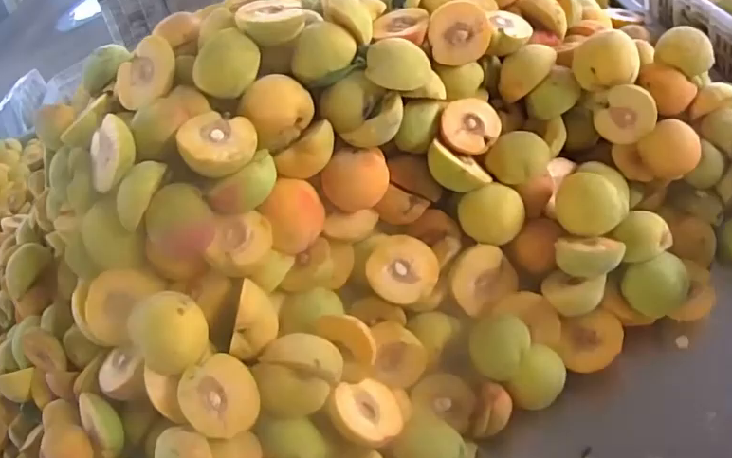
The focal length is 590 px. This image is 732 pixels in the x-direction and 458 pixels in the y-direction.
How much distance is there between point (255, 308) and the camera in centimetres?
46.0

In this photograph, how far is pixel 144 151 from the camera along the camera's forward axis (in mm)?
481

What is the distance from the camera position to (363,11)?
1.689 feet

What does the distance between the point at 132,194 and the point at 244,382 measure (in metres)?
0.168

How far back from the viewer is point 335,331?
18.79 inches

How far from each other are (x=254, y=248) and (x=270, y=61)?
181 mm

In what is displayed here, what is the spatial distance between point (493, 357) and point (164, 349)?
0.907 ft

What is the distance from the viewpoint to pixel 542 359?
487 mm

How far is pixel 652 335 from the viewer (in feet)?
1.771

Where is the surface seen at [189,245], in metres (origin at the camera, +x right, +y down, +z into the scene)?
(-0.146, 0.016, 0.463)

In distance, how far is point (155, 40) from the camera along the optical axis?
508mm

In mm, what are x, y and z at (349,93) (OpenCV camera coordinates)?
(-17, -115, 502)

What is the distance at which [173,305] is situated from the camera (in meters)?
0.428

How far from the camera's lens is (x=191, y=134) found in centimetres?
46.8

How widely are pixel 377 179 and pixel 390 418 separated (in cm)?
20.3

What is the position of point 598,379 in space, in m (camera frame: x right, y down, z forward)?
(0.221, 0.155, 0.535)
